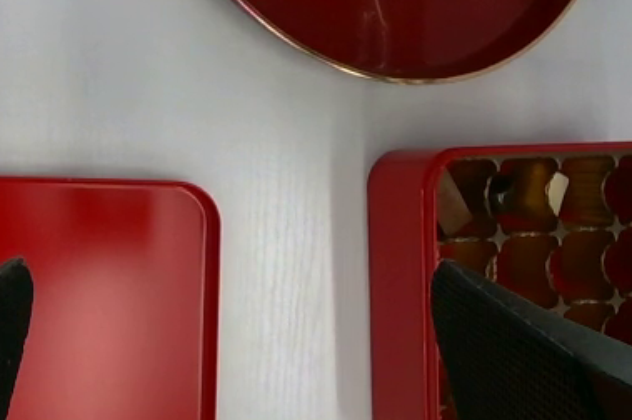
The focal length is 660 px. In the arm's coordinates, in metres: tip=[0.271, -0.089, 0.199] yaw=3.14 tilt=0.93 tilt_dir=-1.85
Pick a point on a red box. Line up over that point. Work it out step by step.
Red box: pixel (604, 262)
Going straight down, the gripper lands at: (106, 233)
Gap right in the picture ≈ 0.283 m
Gap up in the picture ≈ -0.022 m
Picture right, in the arm's axes = (cos(yaw), sin(yaw)) = (cos(3.14), sin(3.14)) = (-1.000, 0.002)
Picture up, in the arm's axes = (-sin(yaw), cos(yaw)) = (-0.002, -1.000)
Move = gap right * picture right + gap up * picture up = 0.283 * (-1.000, 0.002) + (-0.022) * (-0.002, -1.000) = (-0.283, 0.023) m
New position = tip + move = (0.271, -0.089) + (-0.283, 0.023) = (-0.012, -0.066) m
Distance to move = sqrt((-0.283)^2 + 0.023^2) = 0.284 m
Lined up already (within 0.02 m)? 0.284 >= 0.02, so no
